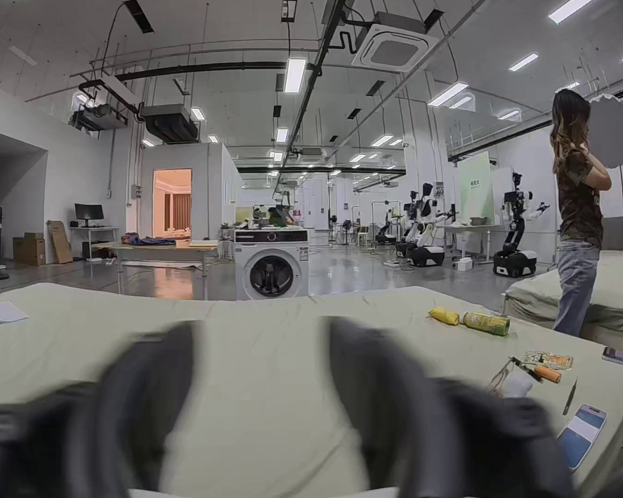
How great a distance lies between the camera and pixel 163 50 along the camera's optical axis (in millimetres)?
4544

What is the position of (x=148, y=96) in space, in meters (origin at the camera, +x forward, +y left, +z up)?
(5.469, 4.388, 4.124)

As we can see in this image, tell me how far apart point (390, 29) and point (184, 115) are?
477.5cm

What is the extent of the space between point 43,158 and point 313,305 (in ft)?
19.626

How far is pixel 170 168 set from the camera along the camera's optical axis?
245.37 inches

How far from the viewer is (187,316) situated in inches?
34.74

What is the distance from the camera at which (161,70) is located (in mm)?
3469

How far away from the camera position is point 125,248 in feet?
5.431

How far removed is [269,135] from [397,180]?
17.284 feet

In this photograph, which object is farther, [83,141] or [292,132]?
[292,132]

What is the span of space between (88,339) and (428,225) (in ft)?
17.159

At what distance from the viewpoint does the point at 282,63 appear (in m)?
3.926

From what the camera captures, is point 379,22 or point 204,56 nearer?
point 379,22

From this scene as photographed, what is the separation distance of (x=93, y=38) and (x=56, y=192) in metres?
3.854

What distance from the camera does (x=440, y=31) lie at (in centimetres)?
449.3

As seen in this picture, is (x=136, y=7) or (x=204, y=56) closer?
(x=136, y=7)

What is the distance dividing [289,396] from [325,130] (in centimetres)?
1046.0

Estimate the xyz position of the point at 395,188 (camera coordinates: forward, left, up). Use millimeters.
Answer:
(8576, -2857, 1947)

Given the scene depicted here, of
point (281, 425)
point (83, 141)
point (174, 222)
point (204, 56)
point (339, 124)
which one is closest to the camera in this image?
point (281, 425)

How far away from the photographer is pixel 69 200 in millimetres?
4049

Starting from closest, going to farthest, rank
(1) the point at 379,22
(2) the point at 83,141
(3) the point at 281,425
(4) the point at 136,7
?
(3) the point at 281,425 < (1) the point at 379,22 < (4) the point at 136,7 < (2) the point at 83,141

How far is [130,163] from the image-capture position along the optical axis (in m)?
5.449

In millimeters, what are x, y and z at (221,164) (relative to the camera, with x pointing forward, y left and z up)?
(6564, 2398, 2262)
